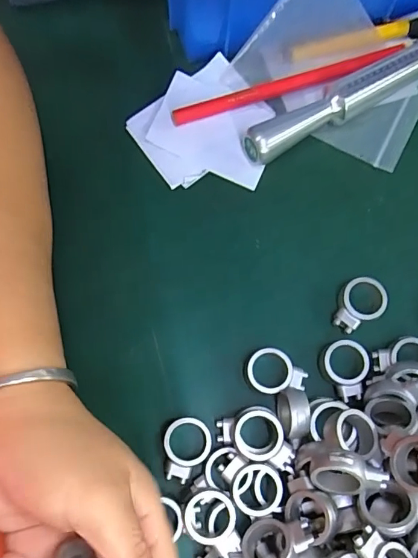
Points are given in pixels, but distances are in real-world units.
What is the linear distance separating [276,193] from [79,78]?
0.150m

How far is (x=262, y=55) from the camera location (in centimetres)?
29.9

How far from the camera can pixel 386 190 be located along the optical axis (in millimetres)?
294

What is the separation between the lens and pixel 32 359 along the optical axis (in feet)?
0.603

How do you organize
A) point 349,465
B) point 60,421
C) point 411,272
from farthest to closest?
1. point 411,272
2. point 349,465
3. point 60,421

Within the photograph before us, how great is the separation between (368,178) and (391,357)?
11.5 centimetres

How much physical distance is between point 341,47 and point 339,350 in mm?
198

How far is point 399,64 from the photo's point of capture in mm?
298

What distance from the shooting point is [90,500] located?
0.153 metres

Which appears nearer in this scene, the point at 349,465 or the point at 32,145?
the point at 349,465

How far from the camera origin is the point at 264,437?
23.8 cm

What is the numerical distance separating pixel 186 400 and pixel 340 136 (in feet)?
0.635

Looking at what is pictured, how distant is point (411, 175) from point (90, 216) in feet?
0.665

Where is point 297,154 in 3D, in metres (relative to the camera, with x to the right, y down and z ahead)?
(0.055, -0.075, 0.296)

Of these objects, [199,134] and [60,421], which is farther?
[199,134]

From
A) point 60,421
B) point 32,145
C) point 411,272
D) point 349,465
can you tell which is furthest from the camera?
point 411,272

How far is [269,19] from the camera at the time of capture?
27.9 cm

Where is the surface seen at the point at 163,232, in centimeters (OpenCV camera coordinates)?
(-2.8, -2.5, 27.6)

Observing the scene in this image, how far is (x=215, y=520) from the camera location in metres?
0.211

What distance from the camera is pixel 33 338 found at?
7.40 inches

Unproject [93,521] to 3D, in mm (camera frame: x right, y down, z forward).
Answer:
(-44, 92, 152)

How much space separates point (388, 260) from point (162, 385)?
0.158 m
